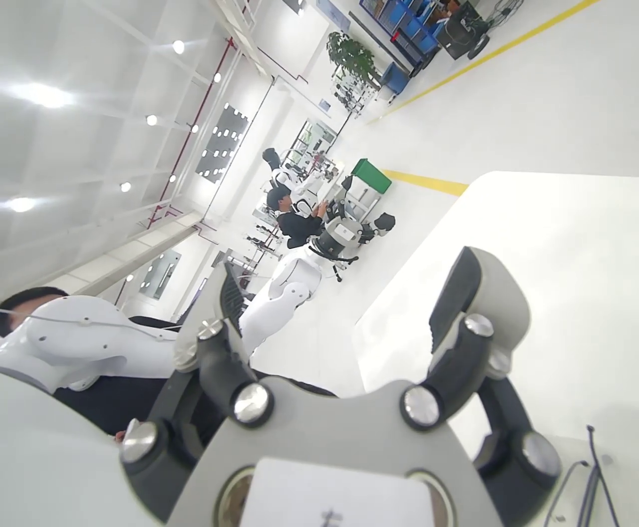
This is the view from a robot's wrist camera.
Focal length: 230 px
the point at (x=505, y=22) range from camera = 8.1 feet.
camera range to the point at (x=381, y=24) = 13.6 feet.
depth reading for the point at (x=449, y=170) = 6.3 feet.
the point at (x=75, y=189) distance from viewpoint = 16.1 feet.
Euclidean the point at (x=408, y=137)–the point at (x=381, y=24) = 9.1 feet.
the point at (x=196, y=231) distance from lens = 23.3 feet.
